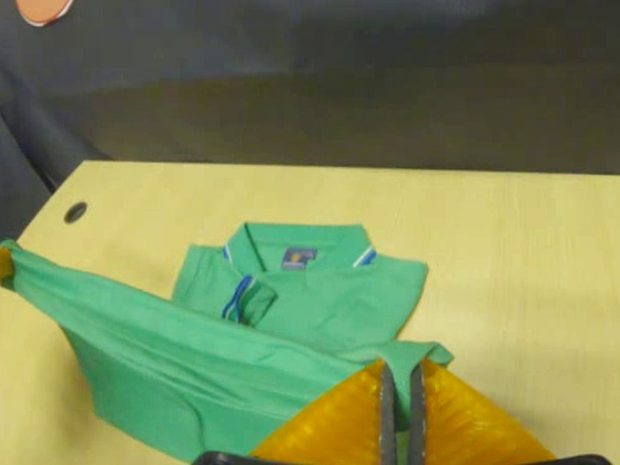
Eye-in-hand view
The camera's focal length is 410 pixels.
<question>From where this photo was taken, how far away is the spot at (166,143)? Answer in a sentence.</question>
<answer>I'd estimate 24.0 in.</answer>
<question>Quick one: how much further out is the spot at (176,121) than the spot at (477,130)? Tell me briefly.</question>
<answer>6.1 in.</answer>
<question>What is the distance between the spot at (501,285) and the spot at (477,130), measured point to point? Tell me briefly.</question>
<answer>About 7.4 in apart.</answer>
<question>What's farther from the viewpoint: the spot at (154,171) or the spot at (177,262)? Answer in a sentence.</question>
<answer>It's the spot at (154,171).</answer>
